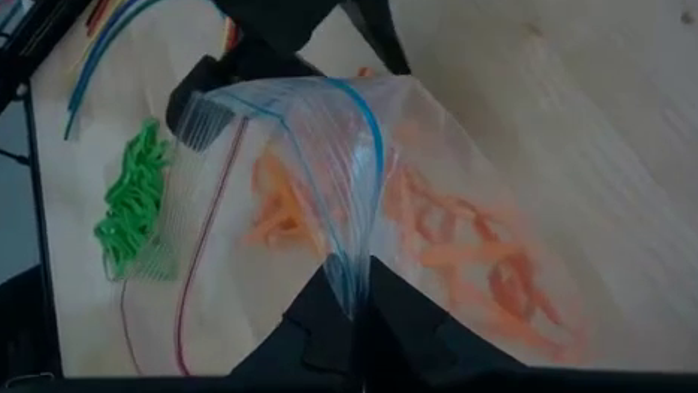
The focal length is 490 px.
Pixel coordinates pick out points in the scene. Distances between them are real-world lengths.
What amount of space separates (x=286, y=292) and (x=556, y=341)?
168mm

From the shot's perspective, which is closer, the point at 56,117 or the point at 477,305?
the point at 477,305

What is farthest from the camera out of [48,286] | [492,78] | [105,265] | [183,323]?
[48,286]

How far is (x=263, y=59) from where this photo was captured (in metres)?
0.239

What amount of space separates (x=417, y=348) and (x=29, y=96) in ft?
2.310

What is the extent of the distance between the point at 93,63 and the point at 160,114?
0.516 ft

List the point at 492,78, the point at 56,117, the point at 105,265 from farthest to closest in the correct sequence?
the point at 56,117 > the point at 105,265 > the point at 492,78

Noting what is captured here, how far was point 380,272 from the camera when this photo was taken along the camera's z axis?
0.092 metres

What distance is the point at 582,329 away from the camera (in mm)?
237

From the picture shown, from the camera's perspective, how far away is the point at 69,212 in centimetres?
49.6

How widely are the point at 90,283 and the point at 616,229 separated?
44.1 centimetres

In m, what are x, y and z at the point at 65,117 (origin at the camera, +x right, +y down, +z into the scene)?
(-0.333, -0.093, 0.539)

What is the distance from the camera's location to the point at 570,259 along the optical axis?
24.5 cm

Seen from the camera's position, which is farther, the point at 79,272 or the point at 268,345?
the point at 79,272

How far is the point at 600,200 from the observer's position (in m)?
0.244

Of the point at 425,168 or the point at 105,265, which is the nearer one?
the point at 425,168

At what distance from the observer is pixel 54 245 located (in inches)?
19.71

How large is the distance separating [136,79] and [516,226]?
1.289ft

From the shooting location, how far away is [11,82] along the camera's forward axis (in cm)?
60.2

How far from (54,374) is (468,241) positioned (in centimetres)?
41.6

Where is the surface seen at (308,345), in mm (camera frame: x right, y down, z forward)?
(-6, 20, 64)

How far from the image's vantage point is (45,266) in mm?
502

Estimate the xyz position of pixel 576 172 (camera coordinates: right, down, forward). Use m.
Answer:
(0.113, -0.012, 0.252)
